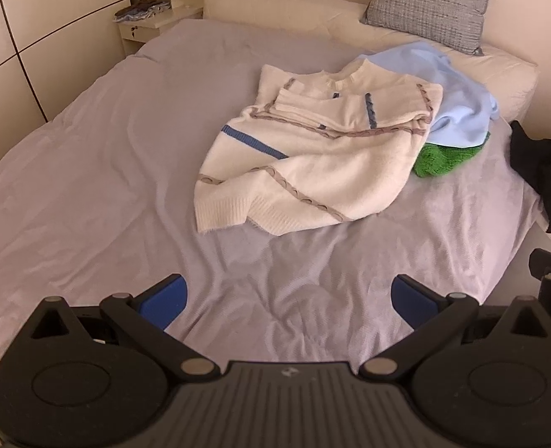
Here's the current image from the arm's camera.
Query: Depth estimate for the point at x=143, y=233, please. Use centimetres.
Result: 58.8 centimetres
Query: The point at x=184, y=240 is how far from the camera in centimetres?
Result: 56.7 centimetres
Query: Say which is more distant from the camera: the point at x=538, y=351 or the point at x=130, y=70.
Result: the point at x=130, y=70
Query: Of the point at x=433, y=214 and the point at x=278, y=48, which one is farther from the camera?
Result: the point at x=278, y=48
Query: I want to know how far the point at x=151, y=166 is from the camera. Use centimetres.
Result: 65.8 centimetres
